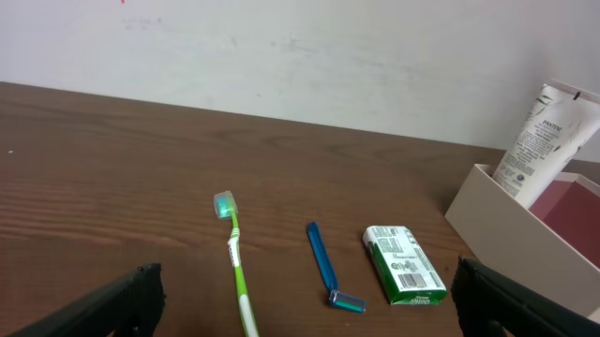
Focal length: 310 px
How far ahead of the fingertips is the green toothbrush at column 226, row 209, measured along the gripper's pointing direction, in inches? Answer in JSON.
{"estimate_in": 8.6}
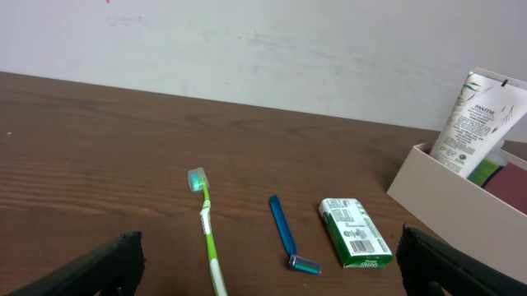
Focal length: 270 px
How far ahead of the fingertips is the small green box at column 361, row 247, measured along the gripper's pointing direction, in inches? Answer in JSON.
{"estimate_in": 5.6}
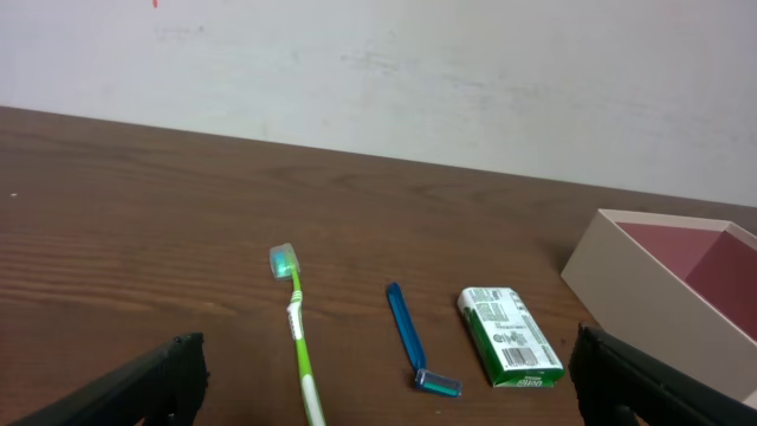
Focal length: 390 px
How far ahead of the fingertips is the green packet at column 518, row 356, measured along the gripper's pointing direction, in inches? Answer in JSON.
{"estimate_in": 5.6}
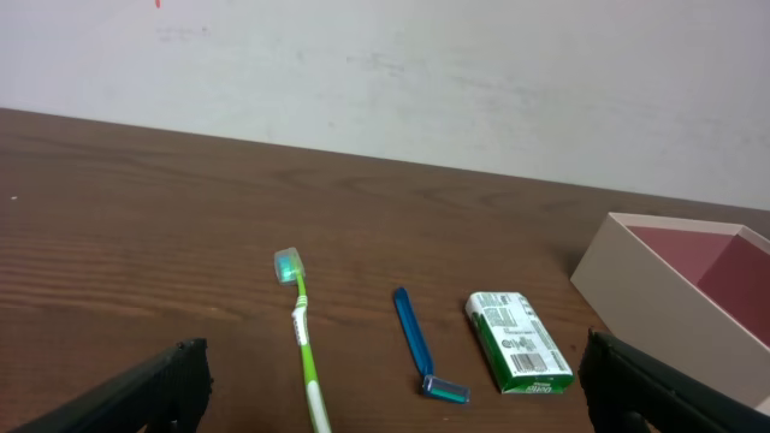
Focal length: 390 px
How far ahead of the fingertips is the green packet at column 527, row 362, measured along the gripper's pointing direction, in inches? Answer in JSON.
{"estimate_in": 5.6}
